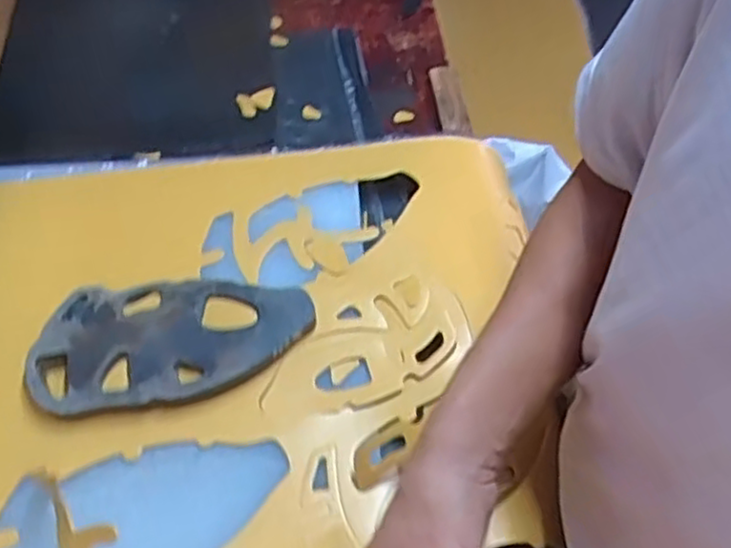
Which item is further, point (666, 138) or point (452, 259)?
point (452, 259)

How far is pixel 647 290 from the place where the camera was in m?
0.333

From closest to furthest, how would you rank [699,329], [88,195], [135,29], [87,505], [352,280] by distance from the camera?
[699,329], [87,505], [352,280], [88,195], [135,29]

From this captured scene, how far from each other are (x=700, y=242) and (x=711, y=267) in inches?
0.51

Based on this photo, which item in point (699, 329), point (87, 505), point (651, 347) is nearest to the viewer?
point (699, 329)

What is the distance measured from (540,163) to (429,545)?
3.272ft

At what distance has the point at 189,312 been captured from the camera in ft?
1.942

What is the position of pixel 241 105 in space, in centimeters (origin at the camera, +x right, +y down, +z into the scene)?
(-13.7, -18.7, 80.3)

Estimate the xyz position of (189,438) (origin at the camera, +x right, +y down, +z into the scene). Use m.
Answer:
(-0.138, 0.129, 0.566)

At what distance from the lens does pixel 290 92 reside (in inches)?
32.10

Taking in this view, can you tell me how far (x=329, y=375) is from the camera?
23.52 inches

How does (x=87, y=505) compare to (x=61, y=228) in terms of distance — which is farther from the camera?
(x=61, y=228)

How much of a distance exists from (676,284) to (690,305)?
0.043 feet

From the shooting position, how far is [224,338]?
23.06 inches

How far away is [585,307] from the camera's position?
43.8 centimetres

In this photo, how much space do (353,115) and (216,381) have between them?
36.6 cm

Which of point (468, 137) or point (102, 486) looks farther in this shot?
point (468, 137)

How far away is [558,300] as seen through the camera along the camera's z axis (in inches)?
17.41

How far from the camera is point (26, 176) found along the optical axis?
28.42 inches

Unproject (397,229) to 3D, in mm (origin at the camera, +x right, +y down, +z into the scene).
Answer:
(30, -42, 678)

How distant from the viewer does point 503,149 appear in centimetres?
127.3

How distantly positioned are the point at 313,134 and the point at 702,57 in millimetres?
528

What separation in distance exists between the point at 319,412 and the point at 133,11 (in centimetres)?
70.7
